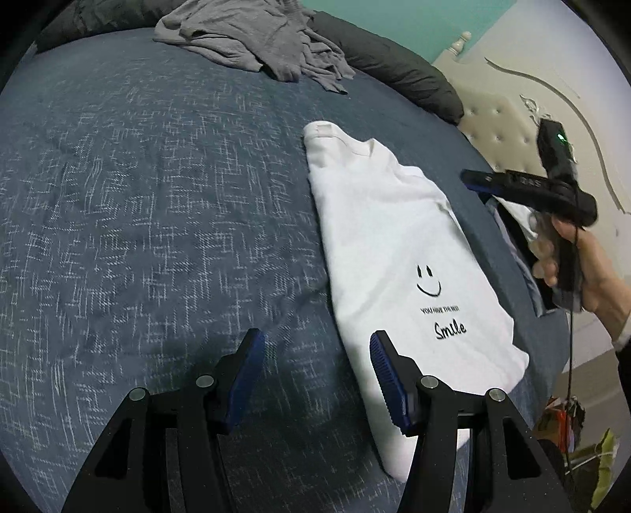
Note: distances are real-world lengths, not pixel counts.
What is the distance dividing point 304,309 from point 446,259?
183 mm

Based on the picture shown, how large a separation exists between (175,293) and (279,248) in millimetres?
80

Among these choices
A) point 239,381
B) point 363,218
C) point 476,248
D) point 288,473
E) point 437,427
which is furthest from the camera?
point 476,248

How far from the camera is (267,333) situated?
146mm

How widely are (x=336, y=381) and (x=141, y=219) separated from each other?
0.552ft

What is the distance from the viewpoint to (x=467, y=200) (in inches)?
17.84

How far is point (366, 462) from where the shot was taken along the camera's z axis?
0.12 m

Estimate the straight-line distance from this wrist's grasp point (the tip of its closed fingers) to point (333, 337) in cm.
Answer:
3.8

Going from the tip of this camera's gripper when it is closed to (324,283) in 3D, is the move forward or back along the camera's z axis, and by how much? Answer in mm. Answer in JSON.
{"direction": "forward", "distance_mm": 49}

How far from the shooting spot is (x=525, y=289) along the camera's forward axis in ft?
1.32

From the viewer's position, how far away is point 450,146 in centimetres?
65.2

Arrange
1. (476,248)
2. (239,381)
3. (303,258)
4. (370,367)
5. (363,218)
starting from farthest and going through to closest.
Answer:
1. (476,248)
2. (363,218)
3. (303,258)
4. (370,367)
5. (239,381)

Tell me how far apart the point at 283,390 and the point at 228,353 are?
0.04 metres

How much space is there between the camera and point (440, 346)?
0.19 m

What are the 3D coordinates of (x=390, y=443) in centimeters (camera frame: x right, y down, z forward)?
(4.7, 10.9, 12.3)

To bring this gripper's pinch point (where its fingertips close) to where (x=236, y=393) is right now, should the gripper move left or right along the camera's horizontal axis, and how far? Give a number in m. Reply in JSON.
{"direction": "left", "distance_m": 0.027}

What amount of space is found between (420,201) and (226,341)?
278 millimetres

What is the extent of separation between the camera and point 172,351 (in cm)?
11.3

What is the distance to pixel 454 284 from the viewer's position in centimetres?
23.7

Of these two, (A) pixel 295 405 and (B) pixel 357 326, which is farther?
(B) pixel 357 326

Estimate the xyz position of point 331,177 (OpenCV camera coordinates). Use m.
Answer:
(0.013, -0.087, 0.214)

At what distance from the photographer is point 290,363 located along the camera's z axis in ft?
0.47

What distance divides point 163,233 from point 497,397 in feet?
0.64

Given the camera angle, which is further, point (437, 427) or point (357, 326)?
point (357, 326)

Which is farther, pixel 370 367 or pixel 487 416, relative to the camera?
pixel 370 367

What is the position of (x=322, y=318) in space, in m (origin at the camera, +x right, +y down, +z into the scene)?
(0.004, 0.032, 0.169)

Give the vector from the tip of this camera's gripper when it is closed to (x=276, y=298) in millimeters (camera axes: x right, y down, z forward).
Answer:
(-26, -17, 29)
